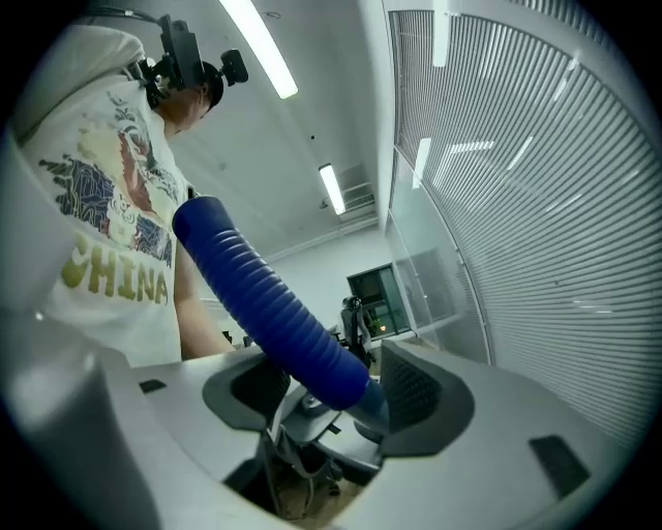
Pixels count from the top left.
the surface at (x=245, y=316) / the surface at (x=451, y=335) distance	2.10 m
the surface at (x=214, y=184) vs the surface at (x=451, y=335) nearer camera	the surface at (x=451, y=335)
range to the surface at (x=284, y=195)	3.15 m
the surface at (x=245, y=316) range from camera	0.07 m
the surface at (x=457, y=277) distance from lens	1.13 m
